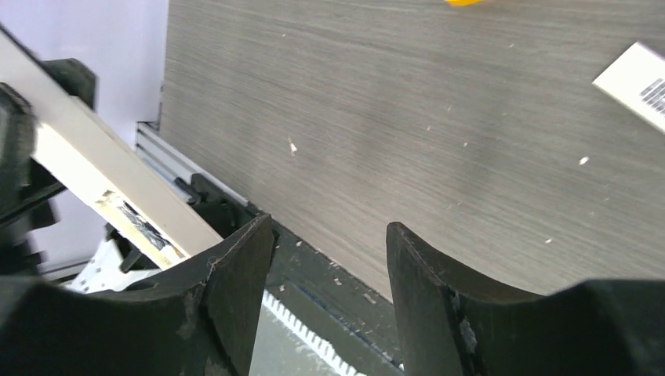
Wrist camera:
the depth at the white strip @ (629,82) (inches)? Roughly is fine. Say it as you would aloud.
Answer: eight inches
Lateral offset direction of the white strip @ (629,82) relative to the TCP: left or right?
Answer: right
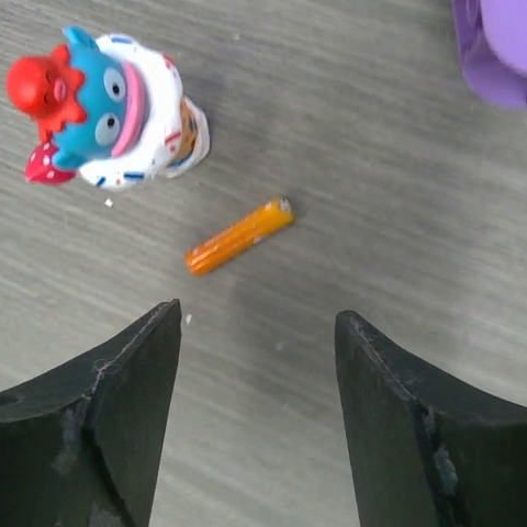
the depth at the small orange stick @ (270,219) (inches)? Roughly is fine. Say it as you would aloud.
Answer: seven inches
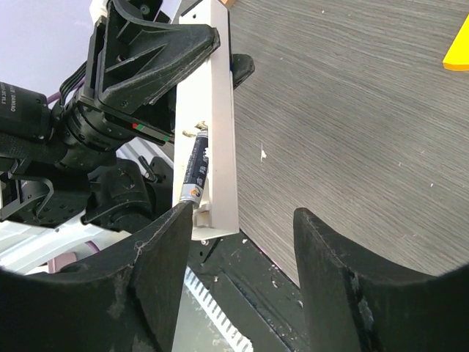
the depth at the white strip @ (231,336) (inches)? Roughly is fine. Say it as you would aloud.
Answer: sixteen inches
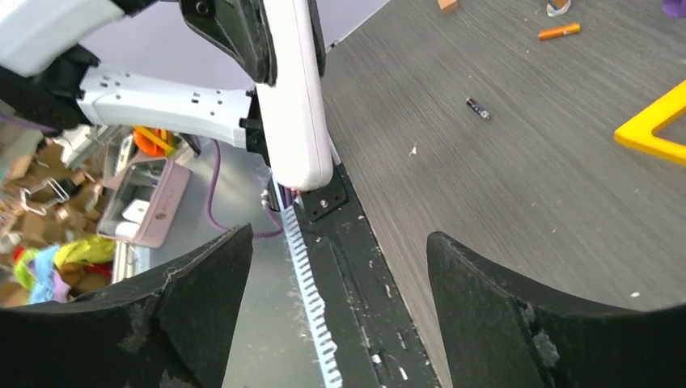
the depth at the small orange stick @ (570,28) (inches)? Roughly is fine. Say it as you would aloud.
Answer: sixteen inches
